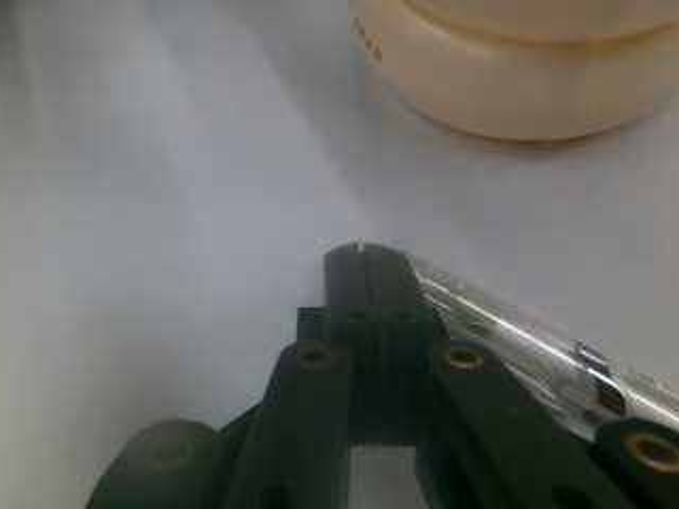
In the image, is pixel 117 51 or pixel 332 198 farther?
pixel 117 51

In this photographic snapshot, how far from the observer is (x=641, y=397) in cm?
8.1

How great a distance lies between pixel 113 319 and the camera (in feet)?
0.39

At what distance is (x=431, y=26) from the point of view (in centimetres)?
11.4

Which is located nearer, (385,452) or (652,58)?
(385,452)

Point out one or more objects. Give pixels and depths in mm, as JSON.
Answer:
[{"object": "pen", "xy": [529, 344], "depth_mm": 87}]

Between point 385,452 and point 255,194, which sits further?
point 255,194

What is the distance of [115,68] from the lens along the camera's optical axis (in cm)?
16.8

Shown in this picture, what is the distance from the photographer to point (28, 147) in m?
0.15

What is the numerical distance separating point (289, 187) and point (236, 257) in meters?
0.03

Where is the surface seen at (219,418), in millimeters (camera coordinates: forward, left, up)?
(105, 28, -38)

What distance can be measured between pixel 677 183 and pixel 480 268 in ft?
0.19

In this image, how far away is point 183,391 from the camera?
10.9 centimetres

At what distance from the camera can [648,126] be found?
0.441 ft

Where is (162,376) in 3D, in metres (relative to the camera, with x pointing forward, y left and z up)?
(0.111, 0.043, -0.030)

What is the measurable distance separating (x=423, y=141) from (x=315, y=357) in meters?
0.09

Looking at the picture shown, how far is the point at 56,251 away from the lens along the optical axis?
0.431 ft

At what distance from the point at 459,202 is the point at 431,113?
0.090 feet
